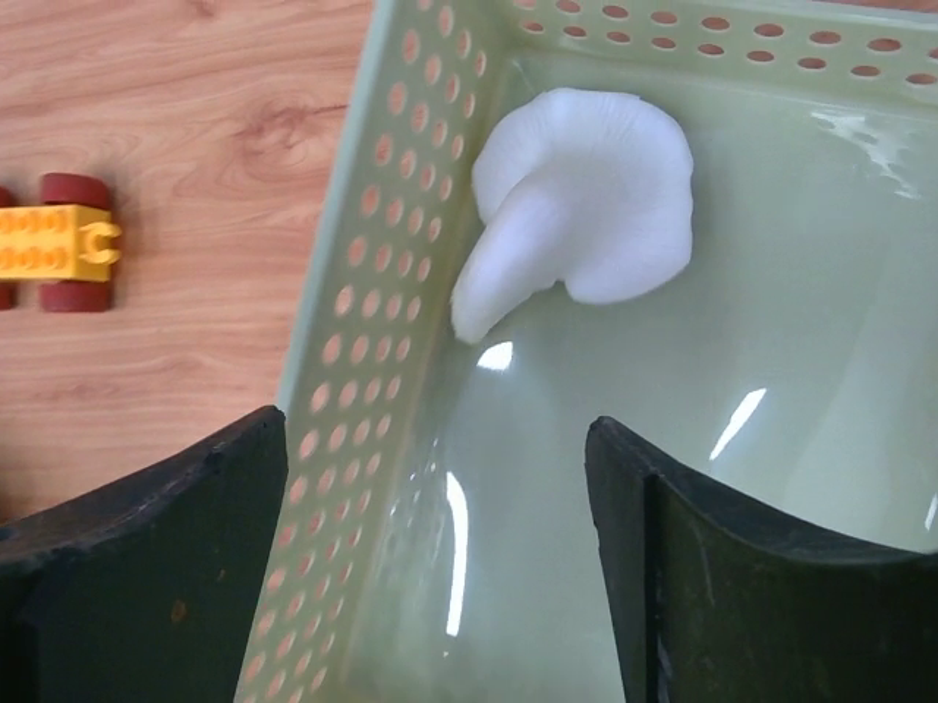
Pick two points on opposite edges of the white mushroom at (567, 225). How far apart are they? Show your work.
Real size ~ 7.4 cm
Edges: (532, 101), (590, 303)
Size in pixels = sqrt((590 - 532)**2 + (303 - 101)**2) = 210 px
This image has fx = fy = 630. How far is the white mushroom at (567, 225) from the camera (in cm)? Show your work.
Depth = focal length * real size / size in pixels = 630 * 7.4 / 210 = 22.2 cm
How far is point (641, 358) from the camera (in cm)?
22.2
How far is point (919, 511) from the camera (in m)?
0.20
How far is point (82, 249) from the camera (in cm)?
27.3
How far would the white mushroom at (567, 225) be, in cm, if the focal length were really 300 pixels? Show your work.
Depth = focal length * real size / size in pixels = 300 * 7.4 / 210 = 10.6 cm
